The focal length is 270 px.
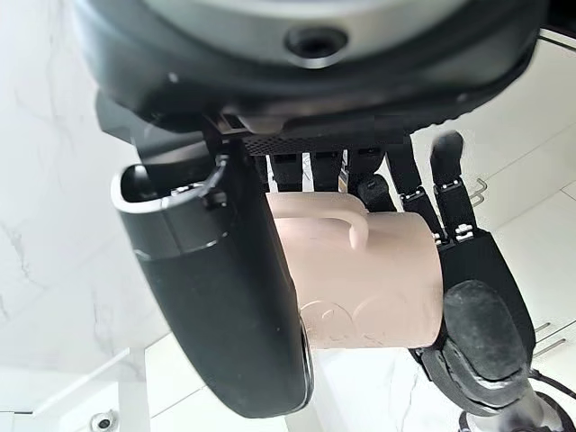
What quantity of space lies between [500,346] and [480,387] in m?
0.033

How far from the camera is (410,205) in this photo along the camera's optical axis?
199 mm

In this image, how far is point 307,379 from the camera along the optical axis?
98mm

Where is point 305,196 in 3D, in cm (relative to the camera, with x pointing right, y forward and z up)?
(0.9, 13.3, 1.4)

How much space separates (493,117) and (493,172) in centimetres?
17.9

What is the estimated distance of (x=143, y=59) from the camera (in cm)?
4.4

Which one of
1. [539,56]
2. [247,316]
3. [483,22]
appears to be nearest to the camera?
[483,22]

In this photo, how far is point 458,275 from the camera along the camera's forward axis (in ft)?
0.599

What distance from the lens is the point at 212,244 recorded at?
6.1cm

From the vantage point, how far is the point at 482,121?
1.773 ft

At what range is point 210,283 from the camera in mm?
65

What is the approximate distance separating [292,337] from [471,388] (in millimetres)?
183

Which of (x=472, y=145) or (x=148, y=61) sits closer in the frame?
(x=148, y=61)

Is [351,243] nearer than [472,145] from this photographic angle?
Yes

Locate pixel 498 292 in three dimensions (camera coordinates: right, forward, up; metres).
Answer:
(0.141, 0.181, -0.045)

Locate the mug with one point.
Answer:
(360, 270)

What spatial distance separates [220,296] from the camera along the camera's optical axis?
67mm
